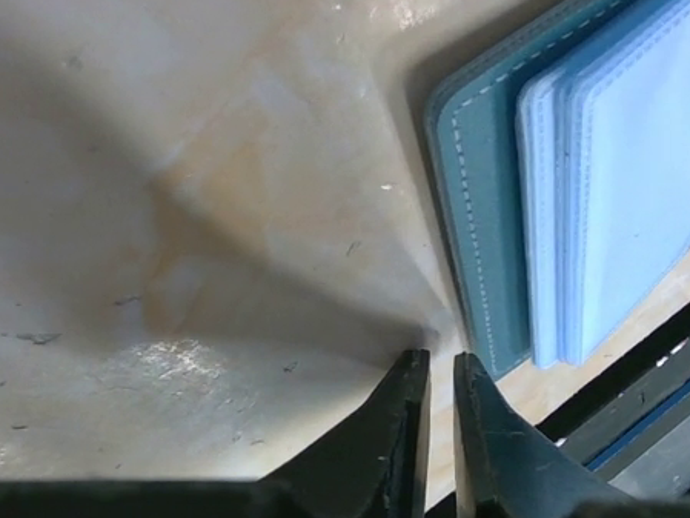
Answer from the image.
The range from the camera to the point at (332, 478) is 3 inches.
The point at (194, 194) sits 3 inches from the camera.
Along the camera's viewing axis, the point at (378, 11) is 3 inches out.
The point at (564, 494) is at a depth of 3 inches.
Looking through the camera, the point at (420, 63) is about 4 inches away.
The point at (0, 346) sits 4 inches from the camera.
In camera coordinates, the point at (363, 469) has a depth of 3 inches.
